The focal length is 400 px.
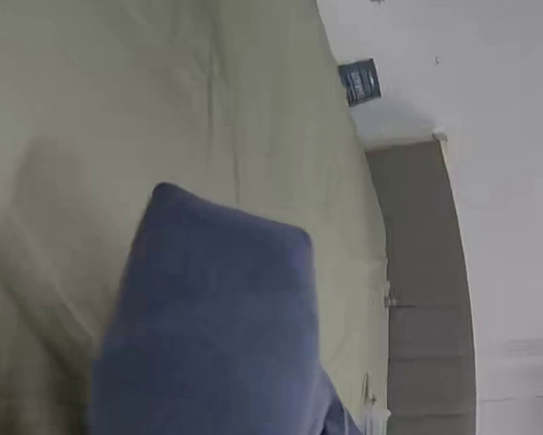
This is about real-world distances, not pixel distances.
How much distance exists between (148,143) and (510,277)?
2.46 m

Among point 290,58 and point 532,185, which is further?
point 532,185

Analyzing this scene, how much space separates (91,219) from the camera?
0.476 ft

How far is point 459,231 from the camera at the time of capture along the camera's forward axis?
48.40 inches

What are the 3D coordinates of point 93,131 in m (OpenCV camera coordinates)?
(-0.072, -0.039, 0.153)

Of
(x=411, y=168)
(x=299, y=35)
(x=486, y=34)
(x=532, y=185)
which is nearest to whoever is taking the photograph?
(x=299, y=35)

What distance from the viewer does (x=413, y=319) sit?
1.12 meters

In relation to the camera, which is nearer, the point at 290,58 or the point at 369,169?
the point at 290,58

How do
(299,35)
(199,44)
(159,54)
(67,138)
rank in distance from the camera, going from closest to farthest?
(67,138)
(159,54)
(199,44)
(299,35)

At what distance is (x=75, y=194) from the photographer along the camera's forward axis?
13.9cm

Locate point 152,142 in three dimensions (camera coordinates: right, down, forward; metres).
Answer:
(-0.059, -0.040, 0.194)

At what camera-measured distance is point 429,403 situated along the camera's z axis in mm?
973

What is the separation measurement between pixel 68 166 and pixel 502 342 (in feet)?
9.49

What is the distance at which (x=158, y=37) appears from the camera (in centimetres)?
21.3

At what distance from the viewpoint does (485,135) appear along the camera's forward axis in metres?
1.49

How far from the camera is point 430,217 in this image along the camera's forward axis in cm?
127.8

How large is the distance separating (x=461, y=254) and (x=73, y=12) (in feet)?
4.12

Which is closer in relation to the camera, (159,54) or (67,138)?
(67,138)

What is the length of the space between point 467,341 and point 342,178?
2.113ft

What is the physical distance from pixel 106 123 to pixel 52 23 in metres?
0.05

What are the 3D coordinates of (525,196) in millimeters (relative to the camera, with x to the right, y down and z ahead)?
(1287, -157, 1778)

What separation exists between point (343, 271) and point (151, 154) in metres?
0.54

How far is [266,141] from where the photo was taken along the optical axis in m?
0.38
